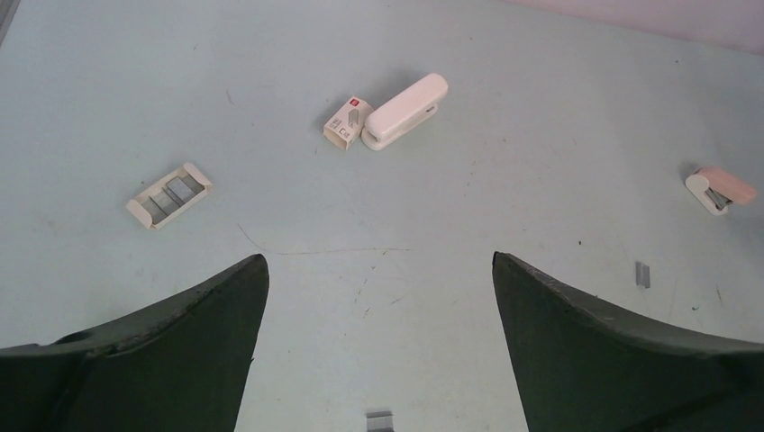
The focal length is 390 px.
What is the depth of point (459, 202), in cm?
42.0
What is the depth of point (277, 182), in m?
0.379
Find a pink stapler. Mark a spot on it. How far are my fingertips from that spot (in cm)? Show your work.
Where the fingertips would meet: at (379, 263), depth ≈ 14.9 cm
Pink stapler: at (717, 188), depth ≈ 49.1 cm
Ahead = object depth − fingertip depth = 49.1 − 14.9 = 34.2 cm
Right of the fingertips ≈ 42.9 cm
Down from the fingertips ≈ -5.5 cm
Straight-line distance = √(ahead² + right² + down²) = √(34.2² + 42.9² + (-5.5)²) = 55.1 cm
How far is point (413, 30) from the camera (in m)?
0.502
